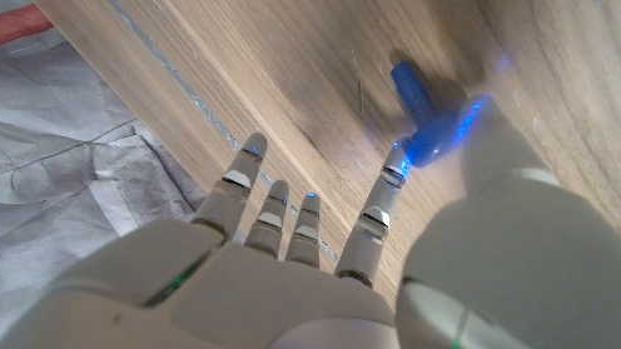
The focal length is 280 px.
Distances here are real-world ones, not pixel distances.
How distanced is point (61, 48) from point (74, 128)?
0.136m

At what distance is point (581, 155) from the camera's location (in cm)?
12.3

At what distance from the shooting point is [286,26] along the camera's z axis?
0.631 ft

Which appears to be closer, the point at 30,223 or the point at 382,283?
the point at 382,283

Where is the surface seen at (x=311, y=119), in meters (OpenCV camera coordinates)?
(0.001, -0.040, 0.230)

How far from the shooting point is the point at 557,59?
0.111 m

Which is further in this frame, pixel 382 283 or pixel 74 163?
pixel 74 163

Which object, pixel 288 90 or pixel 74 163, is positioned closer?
pixel 288 90

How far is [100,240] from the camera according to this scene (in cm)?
46.8

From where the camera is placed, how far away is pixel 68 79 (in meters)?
0.517

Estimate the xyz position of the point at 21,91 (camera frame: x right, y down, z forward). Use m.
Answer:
(-0.457, -0.119, 0.485)

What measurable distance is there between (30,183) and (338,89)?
1.702 ft

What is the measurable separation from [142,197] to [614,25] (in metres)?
0.592

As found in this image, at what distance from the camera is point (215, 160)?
0.421m

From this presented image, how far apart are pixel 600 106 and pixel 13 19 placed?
2.454ft

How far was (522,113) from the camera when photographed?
0.423ft

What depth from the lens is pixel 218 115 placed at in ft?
1.083
